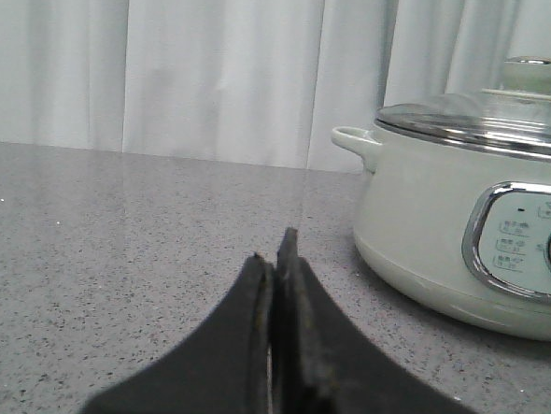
How much depth separates the surface at x=185, y=210 from the surface at x=90, y=68, in inches? No need to be exact. Spell it out.
Answer: Eight inches.
How much depth separates the pot near x=430, y=233 from the surface at x=319, y=131, in inches? No need to be exact. Spell it out.
Answer: Eighteen inches.
How much depth separates the surface at x=224, y=413 from the surface at x=111, y=302, in inches? No need to be exact. Spell it out.
Answer: Eleven inches.
In this picture, how far from the camera is the surface at x=190, y=79, in inches? No need to be exact. Spell it out.
Answer: Twenty-nine inches.
